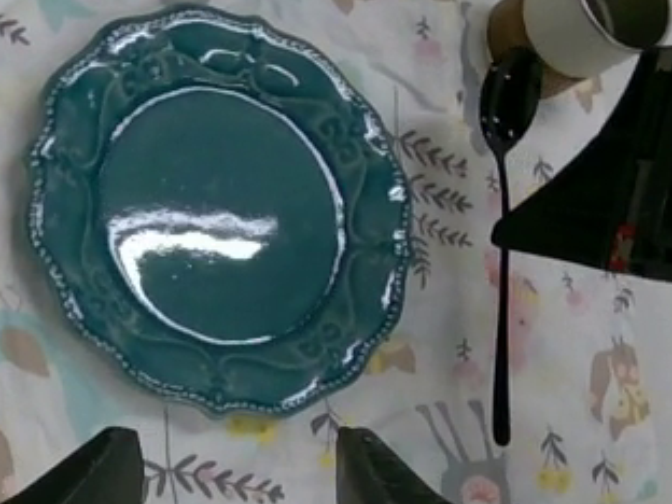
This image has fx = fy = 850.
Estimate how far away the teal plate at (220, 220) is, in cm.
42.6
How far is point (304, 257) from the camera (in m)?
0.440
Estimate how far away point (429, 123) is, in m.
0.497
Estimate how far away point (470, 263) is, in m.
0.493
